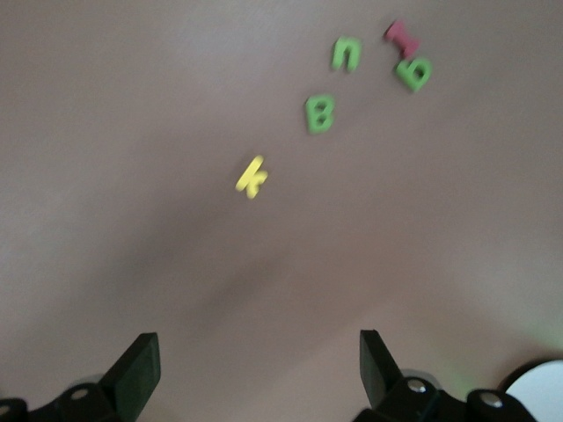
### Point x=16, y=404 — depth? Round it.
10 cm

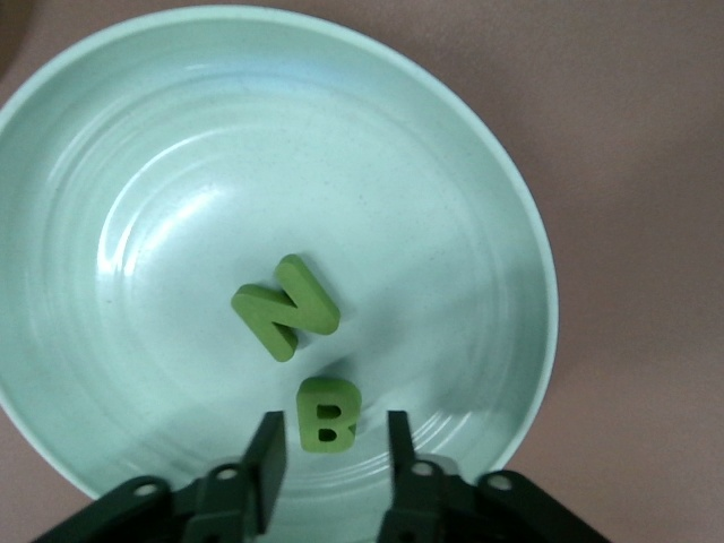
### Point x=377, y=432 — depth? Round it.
18 cm

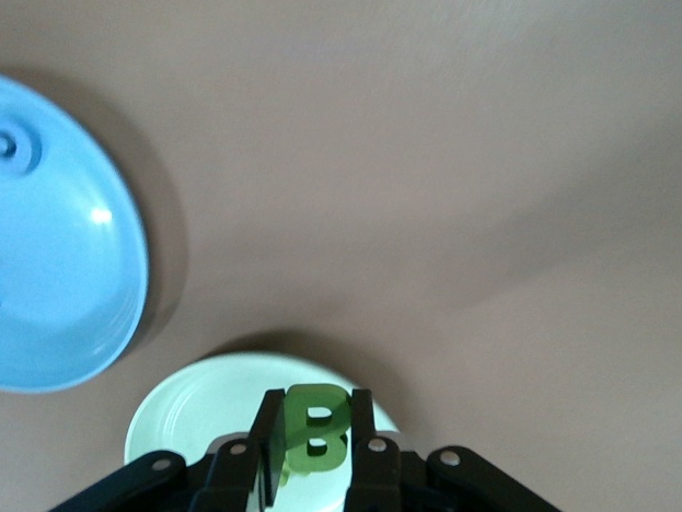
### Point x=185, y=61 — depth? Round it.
24 cm

